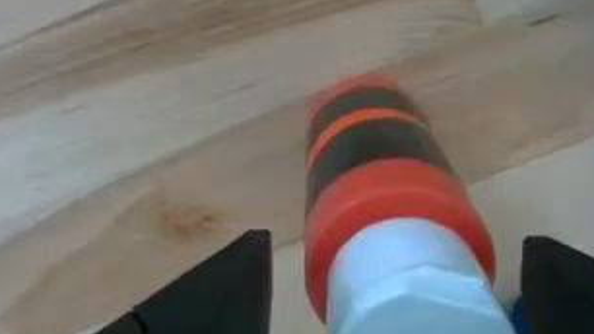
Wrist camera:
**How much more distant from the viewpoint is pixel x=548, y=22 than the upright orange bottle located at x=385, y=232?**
I'd say 6.7 cm.

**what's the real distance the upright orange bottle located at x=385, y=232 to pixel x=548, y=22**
Close to 9.9 cm.

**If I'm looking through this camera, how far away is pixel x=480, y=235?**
That's 10.6 cm.

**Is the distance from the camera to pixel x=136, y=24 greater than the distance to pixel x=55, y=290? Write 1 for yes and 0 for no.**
0

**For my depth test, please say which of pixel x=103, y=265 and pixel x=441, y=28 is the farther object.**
Pixel x=103, y=265 is further.

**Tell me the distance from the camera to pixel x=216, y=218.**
I'd say 19.1 cm.

